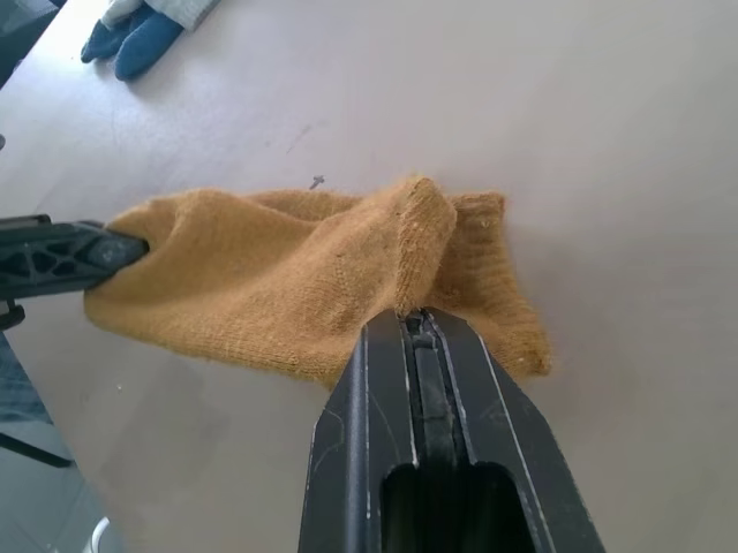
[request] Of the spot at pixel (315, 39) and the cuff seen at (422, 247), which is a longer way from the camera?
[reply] The spot at pixel (315, 39)
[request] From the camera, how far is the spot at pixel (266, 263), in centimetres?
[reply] 16.7 centimetres
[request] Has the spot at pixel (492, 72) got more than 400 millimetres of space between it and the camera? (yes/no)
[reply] No
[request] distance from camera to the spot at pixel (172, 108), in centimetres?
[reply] 32.8 centimetres
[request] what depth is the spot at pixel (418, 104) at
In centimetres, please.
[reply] 20.8 centimetres
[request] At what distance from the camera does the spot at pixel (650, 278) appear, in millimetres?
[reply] 132 millimetres
